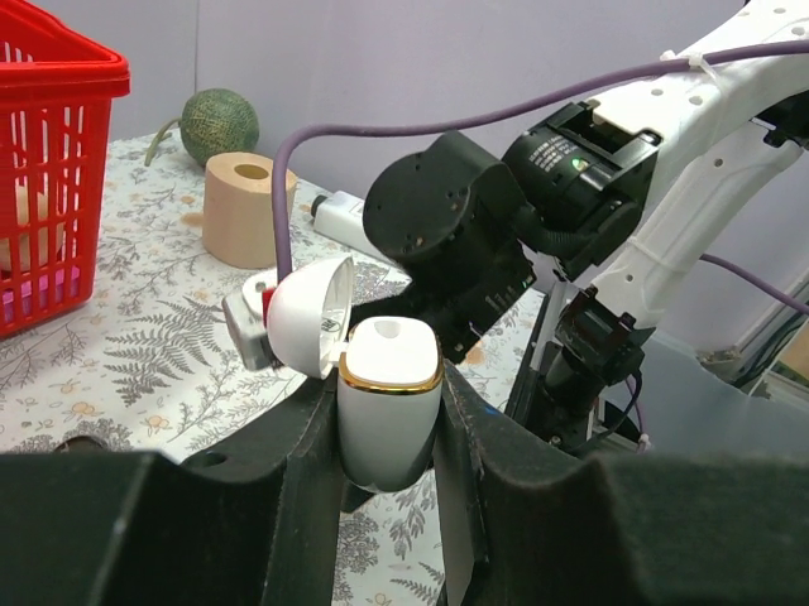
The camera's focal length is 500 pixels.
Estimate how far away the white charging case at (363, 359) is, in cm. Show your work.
Physical size ~ 5.2 cm
Edge pixels: (307, 265), (426, 465)
Apparent size = sqrt((426 - 307)**2 + (465 - 265)**2) = 233 px
Distance from the camera = focal length * physical size / apparent size = 500 * 5.2 / 233 = 11.2 cm
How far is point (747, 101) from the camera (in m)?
0.312
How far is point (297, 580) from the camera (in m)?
0.072
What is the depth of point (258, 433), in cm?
8.7
